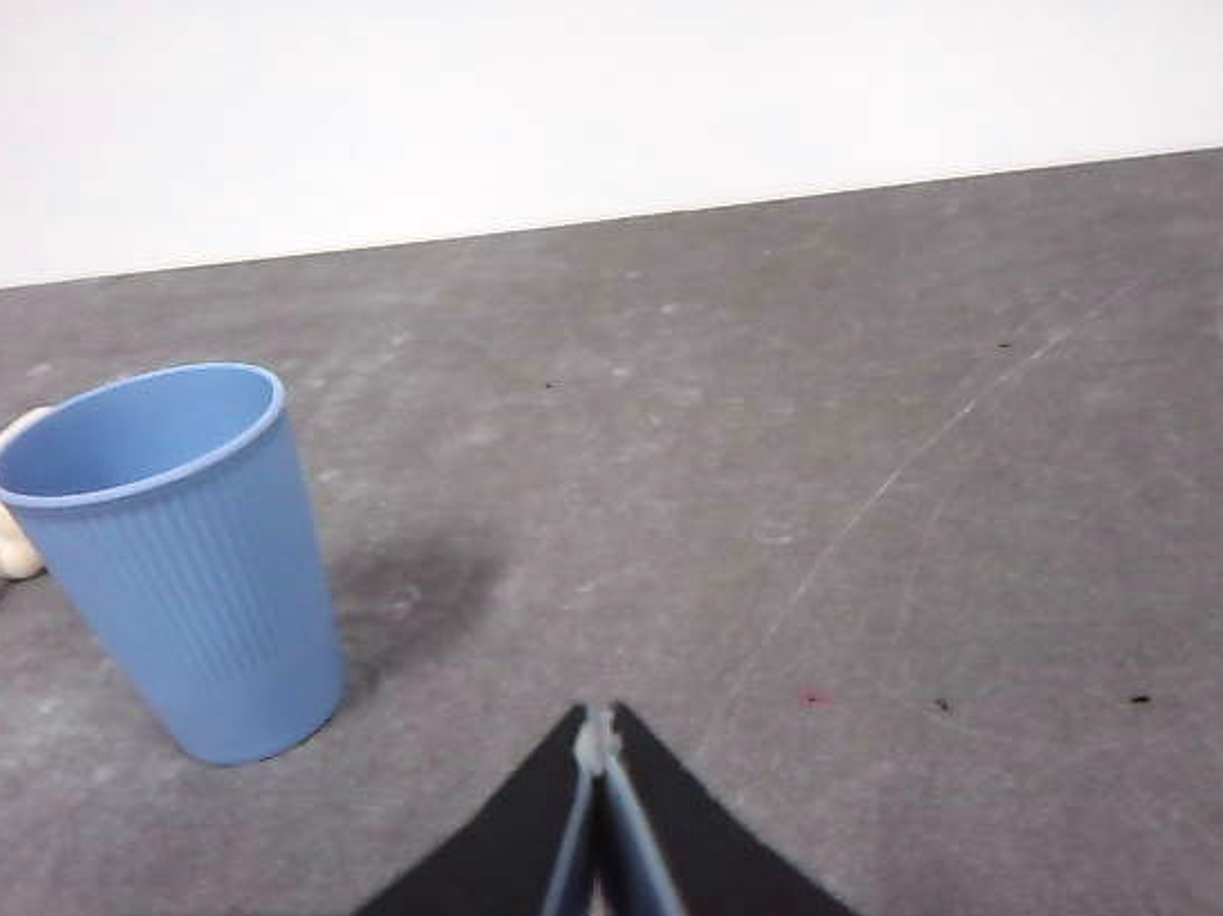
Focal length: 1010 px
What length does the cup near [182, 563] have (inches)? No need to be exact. 5
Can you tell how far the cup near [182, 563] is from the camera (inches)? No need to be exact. 11
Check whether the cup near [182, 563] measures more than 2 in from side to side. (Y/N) Y.
